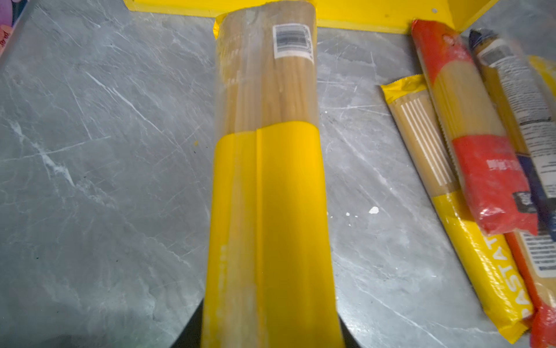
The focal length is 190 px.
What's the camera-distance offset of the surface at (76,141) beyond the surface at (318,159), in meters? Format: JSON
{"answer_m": 0.152}
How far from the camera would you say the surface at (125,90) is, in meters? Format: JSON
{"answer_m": 0.248}
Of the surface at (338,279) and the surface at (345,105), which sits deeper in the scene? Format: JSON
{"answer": "surface at (345,105)"}
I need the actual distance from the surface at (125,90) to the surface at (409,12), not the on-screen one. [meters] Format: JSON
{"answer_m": 0.437}
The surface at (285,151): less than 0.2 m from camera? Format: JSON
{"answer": true}
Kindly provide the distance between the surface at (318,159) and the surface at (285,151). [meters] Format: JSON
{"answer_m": 0.014}
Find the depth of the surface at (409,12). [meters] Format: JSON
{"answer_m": 0.309}
